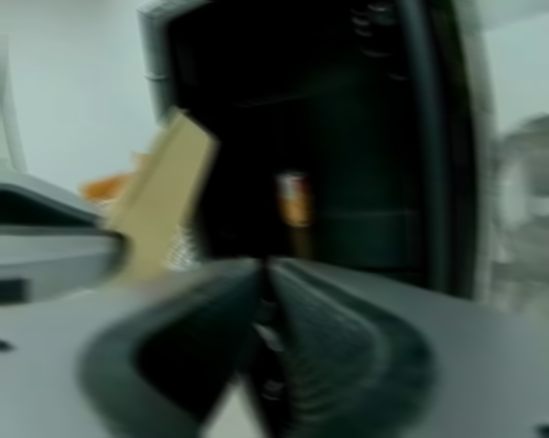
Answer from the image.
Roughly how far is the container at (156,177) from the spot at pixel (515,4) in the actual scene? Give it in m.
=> 0.268 m
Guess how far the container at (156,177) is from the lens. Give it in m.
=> 0.172 m
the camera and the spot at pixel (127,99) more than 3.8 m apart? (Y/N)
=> N
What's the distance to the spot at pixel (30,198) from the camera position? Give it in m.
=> 0.132 m
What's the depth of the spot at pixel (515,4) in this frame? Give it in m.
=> 0.115 m
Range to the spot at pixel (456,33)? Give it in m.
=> 0.156 m
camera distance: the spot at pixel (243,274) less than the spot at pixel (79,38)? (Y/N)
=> Y
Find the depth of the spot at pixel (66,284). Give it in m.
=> 0.122 m
